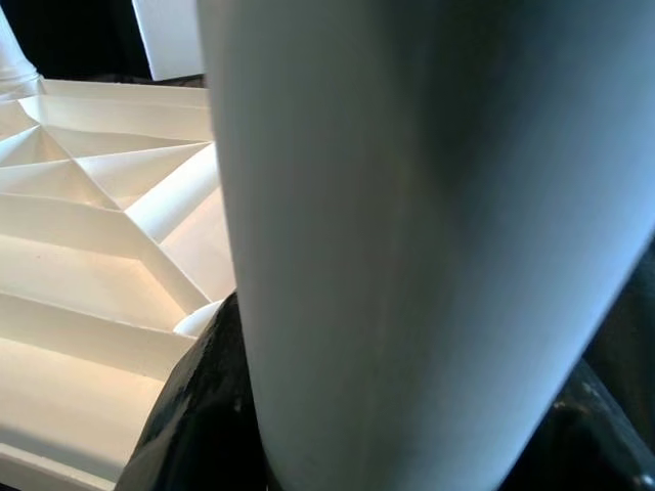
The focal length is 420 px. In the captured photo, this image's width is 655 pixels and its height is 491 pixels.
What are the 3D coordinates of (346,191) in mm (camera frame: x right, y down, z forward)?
(2, -5, 44)

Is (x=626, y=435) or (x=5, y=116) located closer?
(x=626, y=435)

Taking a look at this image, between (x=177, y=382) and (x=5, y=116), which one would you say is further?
(x=5, y=116)

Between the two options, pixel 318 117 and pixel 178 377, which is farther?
pixel 178 377

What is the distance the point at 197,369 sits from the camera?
0.06m

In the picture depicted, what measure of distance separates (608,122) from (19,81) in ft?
1.68

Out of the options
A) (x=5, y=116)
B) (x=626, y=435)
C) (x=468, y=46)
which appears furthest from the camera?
(x=5, y=116)

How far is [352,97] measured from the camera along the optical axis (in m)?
0.04

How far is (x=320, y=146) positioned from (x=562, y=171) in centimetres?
2.4

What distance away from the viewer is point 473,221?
4.3 cm

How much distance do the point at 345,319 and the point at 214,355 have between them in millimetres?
24

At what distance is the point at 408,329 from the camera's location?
49mm

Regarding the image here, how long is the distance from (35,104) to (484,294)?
1.468ft

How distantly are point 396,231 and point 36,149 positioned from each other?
0.34 m

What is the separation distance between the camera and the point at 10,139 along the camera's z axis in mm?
295

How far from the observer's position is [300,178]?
0.04 metres

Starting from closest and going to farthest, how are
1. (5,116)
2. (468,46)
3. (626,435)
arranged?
(468,46), (626,435), (5,116)

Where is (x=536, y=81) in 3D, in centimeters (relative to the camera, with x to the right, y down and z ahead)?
(1.9, -1.4, 3.7)

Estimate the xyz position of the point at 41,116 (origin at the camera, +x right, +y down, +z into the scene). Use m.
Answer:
(-0.248, -0.108, 0.352)

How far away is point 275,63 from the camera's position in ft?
0.14

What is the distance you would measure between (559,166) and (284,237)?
30 millimetres

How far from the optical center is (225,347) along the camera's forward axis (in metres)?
0.06

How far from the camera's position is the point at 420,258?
45 mm
